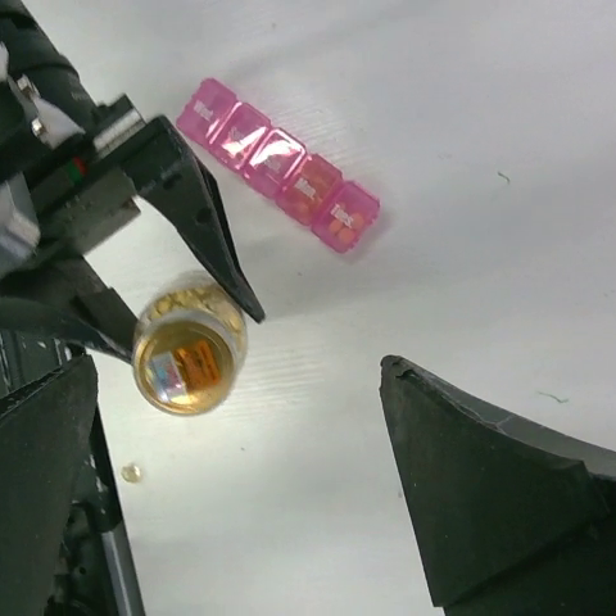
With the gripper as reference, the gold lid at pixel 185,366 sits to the left.
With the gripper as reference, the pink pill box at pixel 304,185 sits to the right.
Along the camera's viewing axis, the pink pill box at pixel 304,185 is thirty-one centimetres out.
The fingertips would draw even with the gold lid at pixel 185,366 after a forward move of two centimetres.
